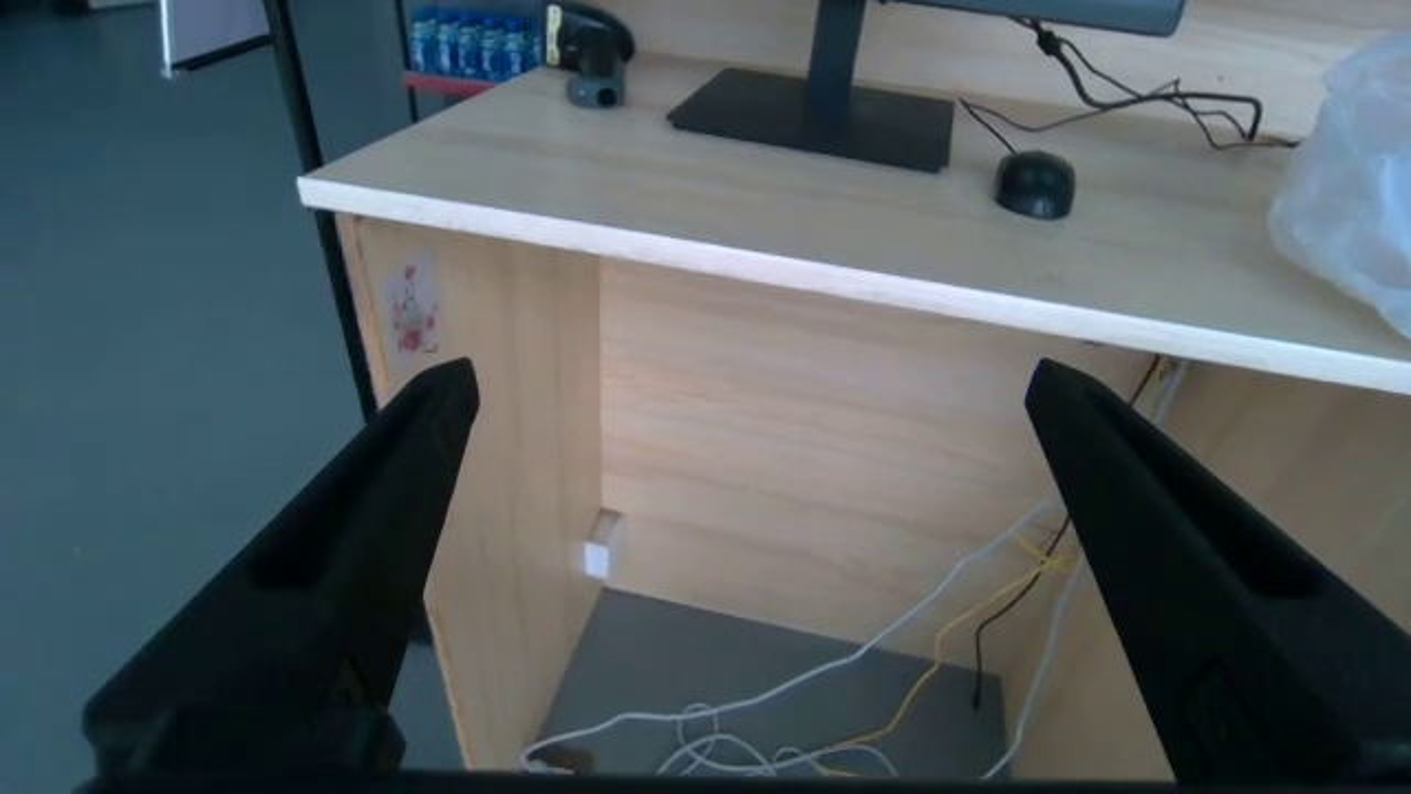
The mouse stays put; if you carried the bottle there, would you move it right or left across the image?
right
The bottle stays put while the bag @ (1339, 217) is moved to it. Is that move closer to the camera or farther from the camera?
farther
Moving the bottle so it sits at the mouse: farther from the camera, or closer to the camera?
closer
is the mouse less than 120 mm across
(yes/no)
yes
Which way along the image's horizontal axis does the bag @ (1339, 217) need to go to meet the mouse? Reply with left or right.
left
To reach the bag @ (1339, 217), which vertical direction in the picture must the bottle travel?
down
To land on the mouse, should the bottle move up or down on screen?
down
